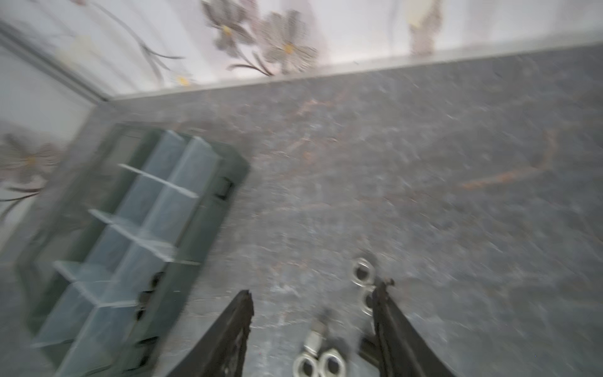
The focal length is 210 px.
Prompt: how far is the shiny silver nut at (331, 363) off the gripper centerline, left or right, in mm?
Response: Probably 23 mm to the right.

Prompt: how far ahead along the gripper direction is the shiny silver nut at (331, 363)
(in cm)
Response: Something like 4.9 cm.

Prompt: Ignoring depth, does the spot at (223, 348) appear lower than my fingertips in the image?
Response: Yes.

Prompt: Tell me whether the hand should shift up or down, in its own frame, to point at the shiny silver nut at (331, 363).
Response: Shift down.

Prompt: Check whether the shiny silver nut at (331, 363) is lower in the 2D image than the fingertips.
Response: Yes.

